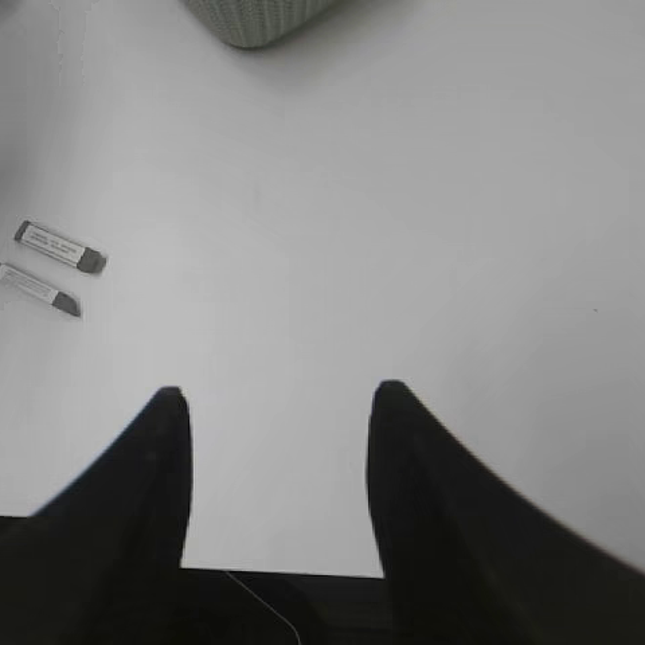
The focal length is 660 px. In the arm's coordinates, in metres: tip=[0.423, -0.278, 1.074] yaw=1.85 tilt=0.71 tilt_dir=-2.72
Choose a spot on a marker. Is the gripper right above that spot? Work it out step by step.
Marker: at (8, 274)
Spot straight below the gripper: (332, 467)
Offset right in the picture ~ -0.206 m
Offset up in the picture ~ 0.124 m
Picture right, in the arm's axes = (cos(yaw), sin(yaw)) = (cos(1.85), sin(1.85)) = (-0.276, 0.961)
Picture up, in the arm's axes = (-sin(yaw), cos(yaw)) = (-0.961, -0.276)
Move = offset right * picture right + offset up * picture up = -0.206 * (-0.276, 0.961) + 0.124 * (-0.961, -0.276) = (-0.062, -0.232) m
New position = tip + move = (0.423, -0.278) + (-0.062, -0.232) = (0.361, -0.510) m
Length of the move = sqrt((-0.062)**2 + (-0.232)**2) = 0.240 m
Lined up (within 0.02 m)? 0.240 >= 0.02, so no
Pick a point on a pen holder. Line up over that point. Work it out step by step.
Pen holder: at (245, 23)
Spot straight below the gripper: (332, 467)
Offset right in the picture ~ -0.047 m
Offset up in the picture ~ 0.280 m
Picture right, in the arm's axes = (cos(yaw), sin(yaw)) = (cos(1.85), sin(1.85)) = (-0.276, 0.961)
Picture up, in the arm's axes = (-sin(yaw), cos(yaw)) = (-0.961, -0.276)
Move = offset right * picture right + offset up * picture up = -0.047 * (-0.276, 0.961) + 0.280 * (-0.961, -0.276) = (-0.256, -0.122) m
New position = tip + move = (0.423, -0.278) + (-0.256, -0.122) = (0.167, -0.400) m
Length of the move = sqrt((-0.256)**2 + (-0.122)**2) = 0.284 m
Already lined up (within 0.02 m)? 0.284 >= 0.02, so no
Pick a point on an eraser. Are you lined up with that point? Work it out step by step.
Eraser: at (32, 234)
Spot straight below the gripper: (332, 467)
Offset right in the picture ~ -0.195 m
Offset up in the picture ~ 0.154 m
Picture right, in the arm's axes = (cos(yaw), sin(yaw)) = (cos(1.85), sin(1.85)) = (-0.276, 0.961)
Picture up, in the arm's axes = (-sin(yaw), cos(yaw)) = (-0.961, -0.276)
Move = offset right * picture right + offset up * picture up = -0.195 * (-0.276, 0.961) + 0.154 * (-0.961, -0.276) = (-0.094, -0.230) m
New position = tip + move = (0.423, -0.278) + (-0.094, -0.230) = (0.329, -0.508) m
Length of the move = sqrt((-0.094)**2 + (-0.230)**2) = 0.248 m
Lined up (within 0.02 m)? 0.248 >= 0.02, so no
